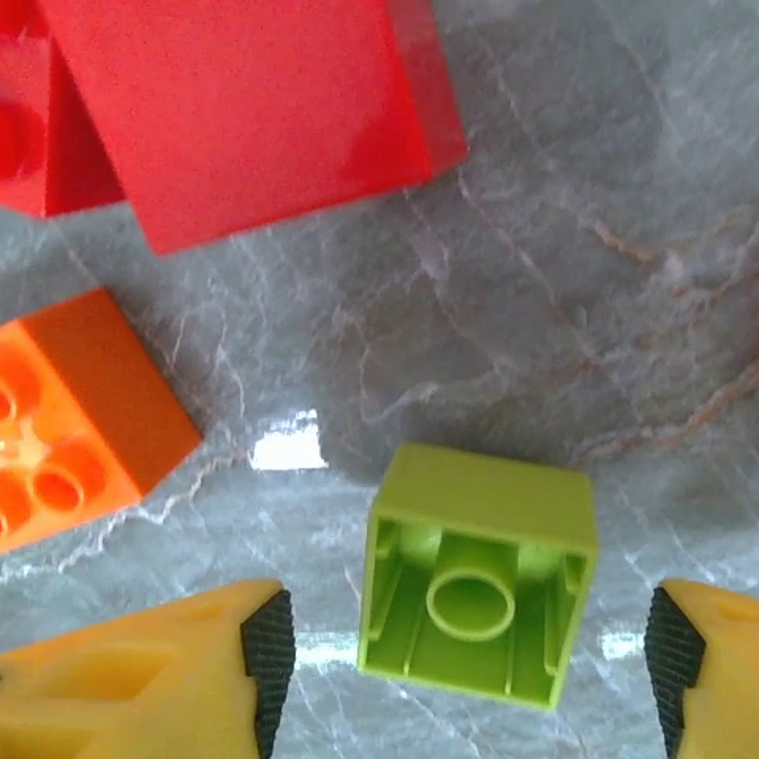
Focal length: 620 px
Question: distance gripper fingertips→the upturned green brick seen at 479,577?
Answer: 5mm

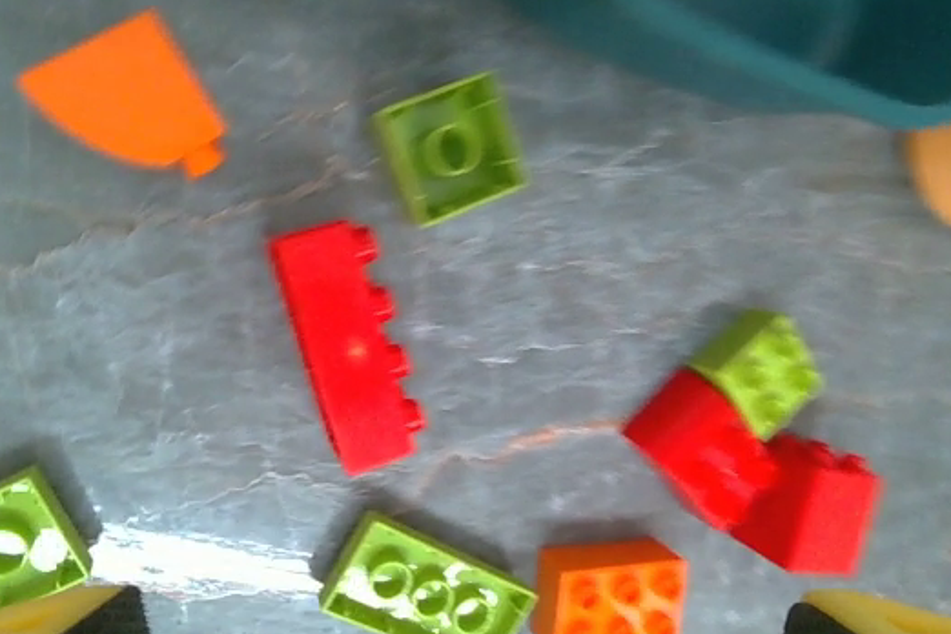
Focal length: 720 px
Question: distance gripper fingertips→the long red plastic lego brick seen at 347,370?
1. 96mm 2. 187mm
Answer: 1

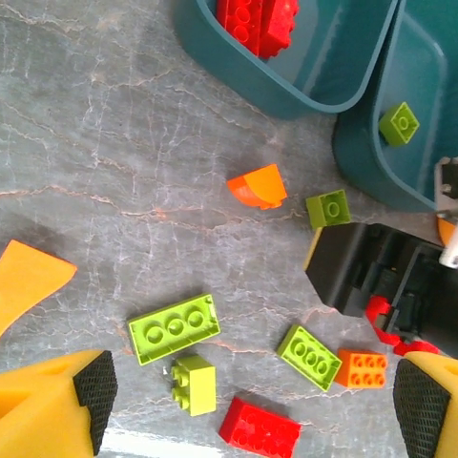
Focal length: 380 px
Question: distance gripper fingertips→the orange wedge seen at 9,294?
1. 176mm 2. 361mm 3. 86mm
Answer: 1

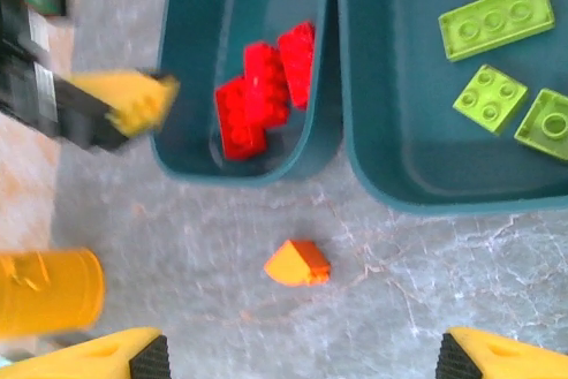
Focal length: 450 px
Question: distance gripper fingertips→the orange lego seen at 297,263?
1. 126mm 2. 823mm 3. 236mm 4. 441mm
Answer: 3

